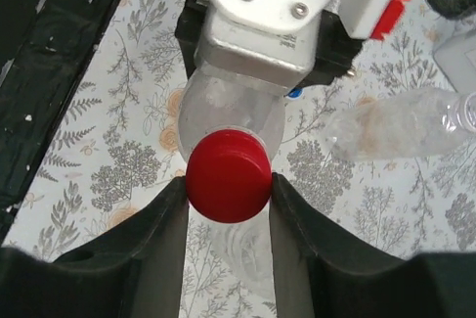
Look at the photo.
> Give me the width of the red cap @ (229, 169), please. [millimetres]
I'd estimate 30 millimetres.
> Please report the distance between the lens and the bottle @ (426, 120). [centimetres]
The bottle @ (426, 120) sits about 32.4 centimetres away.
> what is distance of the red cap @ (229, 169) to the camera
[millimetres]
Around 135 millimetres.
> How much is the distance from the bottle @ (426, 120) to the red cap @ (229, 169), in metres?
Close to 0.252 metres.
